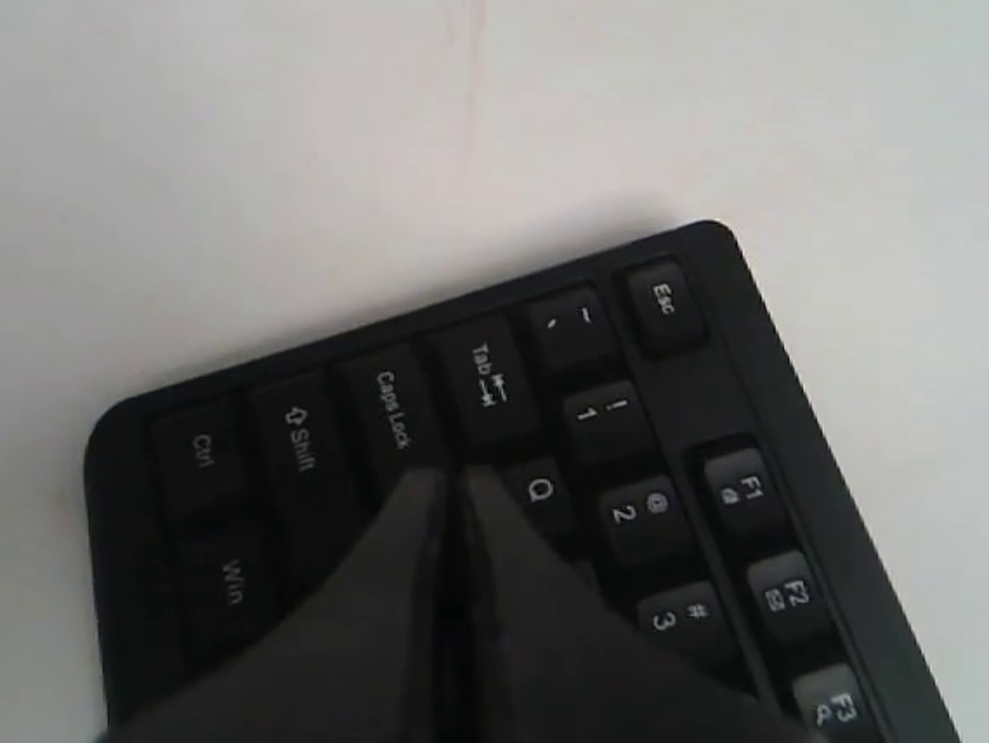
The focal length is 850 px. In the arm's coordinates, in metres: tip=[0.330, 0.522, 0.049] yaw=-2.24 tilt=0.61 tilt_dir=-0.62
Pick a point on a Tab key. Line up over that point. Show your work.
Tab key: pixel (490, 375)
Where the gripper would land: (447, 568)
Error right in the picture ≈ 0.008 m
Error up in the picture ≈ 0.036 m
Picture right, in the arm's axes = (cos(yaw), sin(yaw)) = (cos(-2.24), sin(-2.24)) = (-0.620, -0.784)
Picture up, in the arm's axes = (-sin(yaw), cos(yaw)) = (0.784, -0.620)
Move = error right * picture right + error up * picture up = 0.008 * (-0.620, -0.784) + 0.036 * (0.784, -0.620) = (0.023, -0.029) m
Target = tip + move = (0.330, 0.522) + (0.023, -0.029) = (0.353, 0.493) m
Length of the move = sqrt(0.023^2 + (-0.029)^2) = 0.037 m
Already lined up (within 0.02 m)? 0.037 >= 0.02, so no
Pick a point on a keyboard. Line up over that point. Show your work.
Keyboard: pixel (698, 476)
Where the gripper would land: (447, 568)
Error right in the picture ≈ 0.047 m
Error up in the picture ≈ 0.018 m
Picture right, in the arm's axes = (cos(yaw), sin(yaw)) = (cos(-2.24), sin(-2.24)) = (-0.620, -0.784)
Picture up, in the arm's axes = (-sin(yaw), cos(yaw)) = (0.784, -0.620)
Move = error right * picture right + error up * picture up = 0.047 * (-0.620, -0.784) + 0.018 * (0.784, -0.620) = (-0.015, -0.048) m
Target = tip + move = (0.330, 0.522) + (-0.015, -0.048) = (0.315, 0.474) m
Length of the move = sqrt((-0.015)^2 + (-0.048)^2) = 0.050 m
Already lined up (within 0.02 m)? 0.050 >= 0.02, so no
